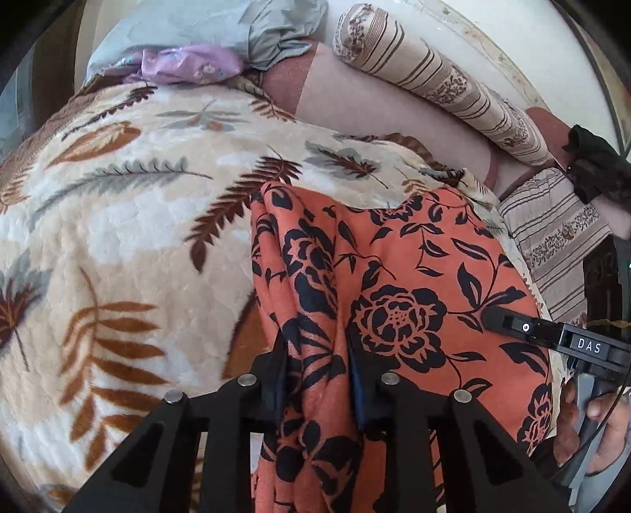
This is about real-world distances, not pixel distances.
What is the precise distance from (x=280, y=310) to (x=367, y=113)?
1.832 feet

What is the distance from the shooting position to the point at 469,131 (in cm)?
51.7

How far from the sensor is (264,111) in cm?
41.2

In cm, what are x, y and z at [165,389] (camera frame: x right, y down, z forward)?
(-9.5, 7.6, 12.0)

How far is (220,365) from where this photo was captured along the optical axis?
0.147m

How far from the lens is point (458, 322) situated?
14.8cm

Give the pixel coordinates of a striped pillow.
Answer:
[551,229]

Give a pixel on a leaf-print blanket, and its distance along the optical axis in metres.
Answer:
(118, 236), 0.164 metres

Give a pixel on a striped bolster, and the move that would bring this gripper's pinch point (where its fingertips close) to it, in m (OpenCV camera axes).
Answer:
[441, 86], offset (0.289, -0.453, 0.243)

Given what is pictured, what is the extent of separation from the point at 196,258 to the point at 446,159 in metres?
0.669

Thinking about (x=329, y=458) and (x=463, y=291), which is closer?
(x=329, y=458)

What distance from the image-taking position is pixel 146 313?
0.143 meters

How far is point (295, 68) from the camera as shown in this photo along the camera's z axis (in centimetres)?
40.8

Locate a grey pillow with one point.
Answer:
[197, 27]

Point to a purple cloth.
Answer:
(189, 63)

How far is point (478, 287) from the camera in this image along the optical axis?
0.159 meters

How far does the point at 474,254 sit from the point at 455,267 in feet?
0.082

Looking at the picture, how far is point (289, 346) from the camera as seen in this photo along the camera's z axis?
0.325 ft

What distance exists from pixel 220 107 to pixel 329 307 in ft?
1.493

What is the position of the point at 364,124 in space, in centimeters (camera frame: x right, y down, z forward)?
(11.9, -35.2, 49.6)

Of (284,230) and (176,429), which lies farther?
(284,230)

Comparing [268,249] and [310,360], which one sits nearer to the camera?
[310,360]
